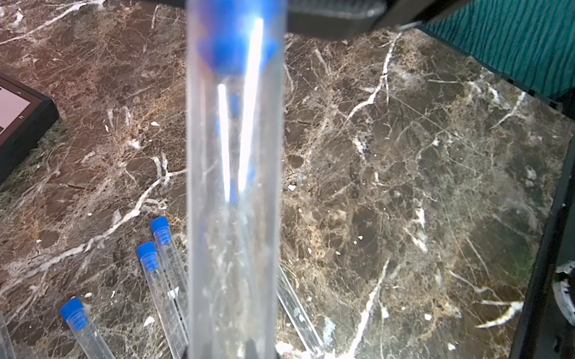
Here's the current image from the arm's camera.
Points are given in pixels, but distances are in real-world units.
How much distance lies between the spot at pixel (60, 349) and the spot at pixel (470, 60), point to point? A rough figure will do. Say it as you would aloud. Fifty-seven centimetres.
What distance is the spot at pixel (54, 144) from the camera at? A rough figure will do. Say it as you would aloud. Thirty centimetres.
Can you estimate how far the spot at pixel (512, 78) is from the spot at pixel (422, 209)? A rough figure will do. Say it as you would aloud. Thirty-three centimetres.
